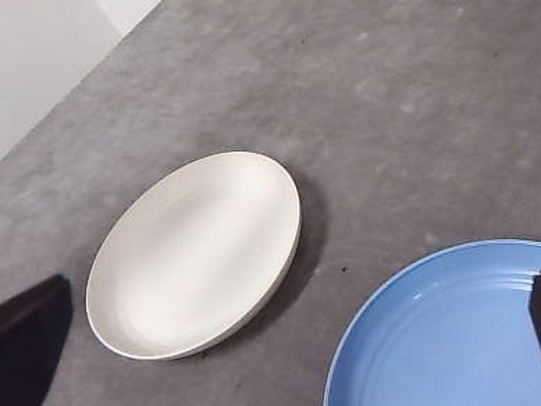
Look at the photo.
Question: Point to the white plate.
Answer: (195, 253)

